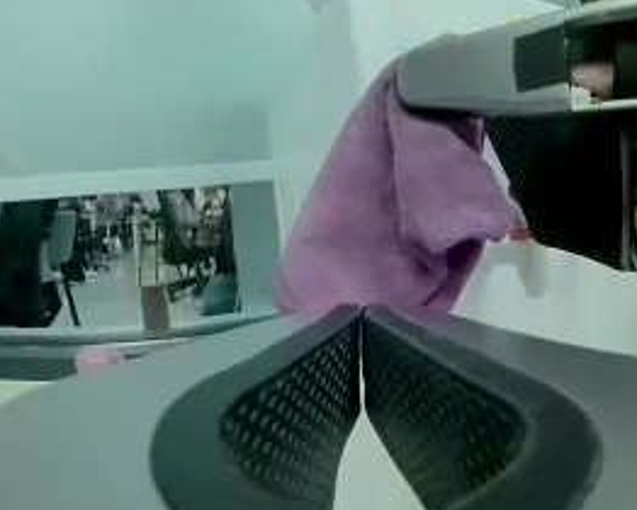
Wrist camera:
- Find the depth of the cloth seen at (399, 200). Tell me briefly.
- Maybe 14.8 cm.
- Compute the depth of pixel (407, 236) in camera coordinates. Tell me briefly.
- 14.9 cm.
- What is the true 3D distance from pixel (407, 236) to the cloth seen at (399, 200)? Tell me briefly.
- Close to 1.5 cm.
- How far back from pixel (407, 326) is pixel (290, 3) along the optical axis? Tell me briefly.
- 70.7 cm, approximately.
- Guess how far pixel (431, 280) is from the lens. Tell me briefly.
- 15.5 cm, roughly.
